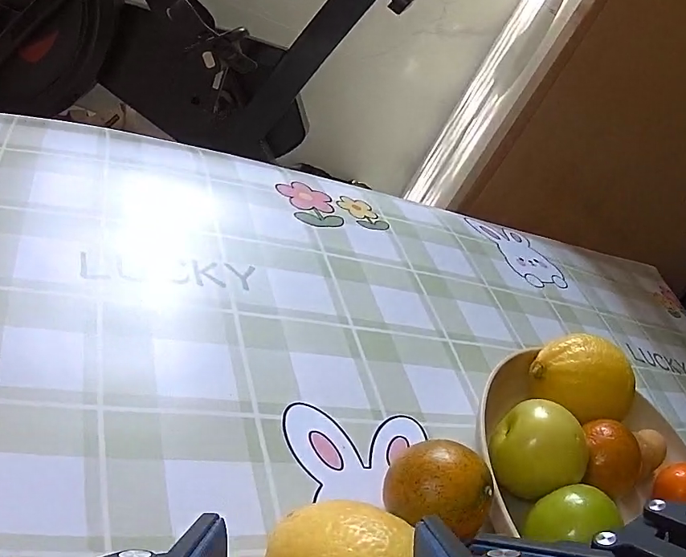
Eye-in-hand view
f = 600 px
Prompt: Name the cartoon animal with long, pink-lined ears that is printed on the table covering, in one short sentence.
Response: It is a rabbit.

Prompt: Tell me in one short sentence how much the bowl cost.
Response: The photo doesn't show what the bowl cost, so I can't tell.

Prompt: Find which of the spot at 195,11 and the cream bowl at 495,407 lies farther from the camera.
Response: The spot at 195,11.

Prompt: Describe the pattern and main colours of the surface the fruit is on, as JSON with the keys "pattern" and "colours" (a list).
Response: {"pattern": "checked, with cartoon drawings and lettering", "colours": ["green", "white"]}

